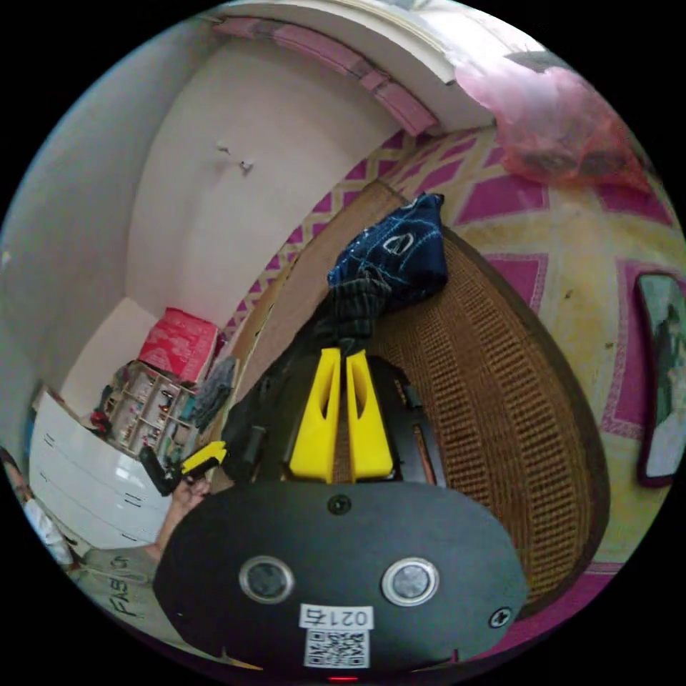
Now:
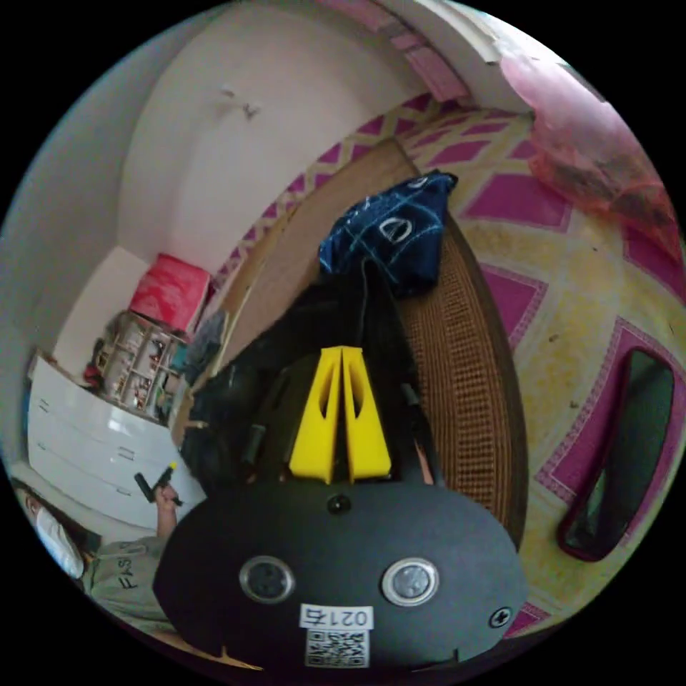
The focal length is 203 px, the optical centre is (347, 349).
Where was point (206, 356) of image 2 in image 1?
[217, 401]
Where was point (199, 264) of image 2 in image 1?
[207, 318]
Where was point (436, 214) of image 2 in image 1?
[433, 222]
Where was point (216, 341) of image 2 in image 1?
[227, 385]
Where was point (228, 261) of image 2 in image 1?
[235, 314]
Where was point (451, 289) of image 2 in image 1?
[462, 281]
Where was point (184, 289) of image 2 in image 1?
[192, 341]
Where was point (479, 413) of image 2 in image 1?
[524, 379]
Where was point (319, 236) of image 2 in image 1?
[323, 273]
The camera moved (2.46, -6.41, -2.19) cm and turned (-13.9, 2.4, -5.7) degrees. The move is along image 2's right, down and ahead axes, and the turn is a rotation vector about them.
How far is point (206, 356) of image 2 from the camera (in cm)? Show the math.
In image 1: (217, 401)
Lens distortion: too large to triangulate
Depth ≈ 98.9 cm
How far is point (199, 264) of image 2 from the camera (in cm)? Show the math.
In image 1: (207, 318)
Lens distortion: too large to triangulate
Depth ≈ 260.3 cm
